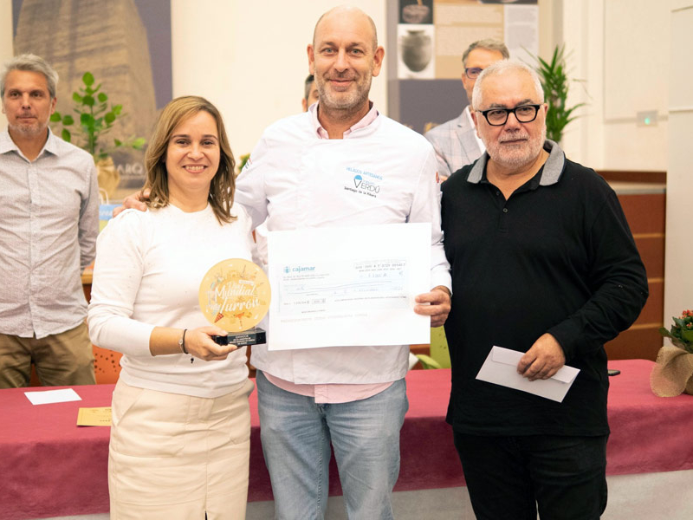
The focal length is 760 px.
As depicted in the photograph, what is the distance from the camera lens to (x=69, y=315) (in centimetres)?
325

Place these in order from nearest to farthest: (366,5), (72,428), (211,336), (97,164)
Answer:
(211,336)
(72,428)
(97,164)
(366,5)

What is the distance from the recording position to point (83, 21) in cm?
561

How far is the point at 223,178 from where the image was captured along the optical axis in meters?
2.00

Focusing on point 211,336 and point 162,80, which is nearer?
point 211,336

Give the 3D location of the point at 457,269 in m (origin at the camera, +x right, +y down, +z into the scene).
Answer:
(0.30, 0.02, 2.04)

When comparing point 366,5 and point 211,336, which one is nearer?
point 211,336

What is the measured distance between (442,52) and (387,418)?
205 inches

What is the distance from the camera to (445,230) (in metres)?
2.11

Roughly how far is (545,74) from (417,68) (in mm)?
1163

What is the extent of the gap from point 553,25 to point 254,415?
5757mm

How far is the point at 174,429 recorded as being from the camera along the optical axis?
1.82 meters

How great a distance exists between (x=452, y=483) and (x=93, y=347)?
193cm

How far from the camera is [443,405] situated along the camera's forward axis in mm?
2444

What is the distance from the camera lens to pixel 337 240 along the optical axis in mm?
1944

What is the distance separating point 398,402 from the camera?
6.55 ft

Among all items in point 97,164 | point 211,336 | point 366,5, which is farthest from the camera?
point 366,5

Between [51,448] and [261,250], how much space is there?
809 millimetres

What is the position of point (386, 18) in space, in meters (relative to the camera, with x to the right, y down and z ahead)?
(0.34, -2.06, 6.46)

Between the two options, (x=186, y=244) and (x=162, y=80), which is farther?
(x=162, y=80)

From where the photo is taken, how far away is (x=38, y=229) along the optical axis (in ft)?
10.4

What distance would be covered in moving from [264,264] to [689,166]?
4065 mm

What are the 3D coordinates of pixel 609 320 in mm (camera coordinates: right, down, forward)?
(653, 149, 1883)
